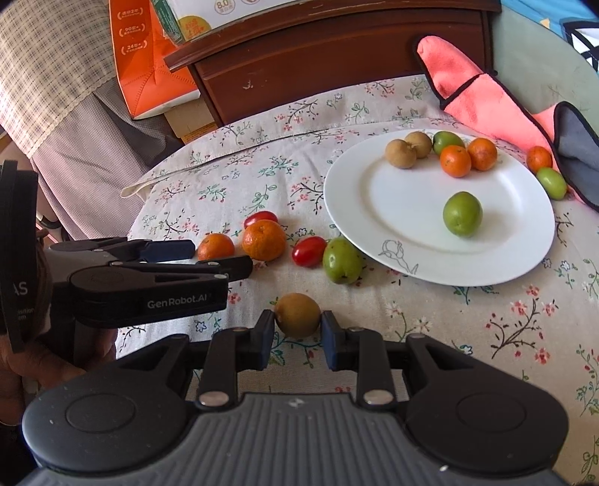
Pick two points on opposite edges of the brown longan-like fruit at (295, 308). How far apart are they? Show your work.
Real size ≈ 2.4 cm
Endpoints: (290, 293), (306, 337)
Size in the image = √((306 - 290)² + (337 - 293)²) = 47 px
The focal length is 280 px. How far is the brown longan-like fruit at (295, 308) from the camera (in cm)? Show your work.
Distance from the camera = focal length · real size / size in the image = 280 · 2.4 / 47 = 14.3 cm
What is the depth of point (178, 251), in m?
0.241
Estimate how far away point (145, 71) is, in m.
0.391
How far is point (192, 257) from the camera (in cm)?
25.8
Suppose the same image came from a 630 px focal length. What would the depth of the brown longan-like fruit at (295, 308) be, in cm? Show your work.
Distance from the camera = focal length · real size / size in the image = 630 · 2.4 / 47 = 32.2 cm
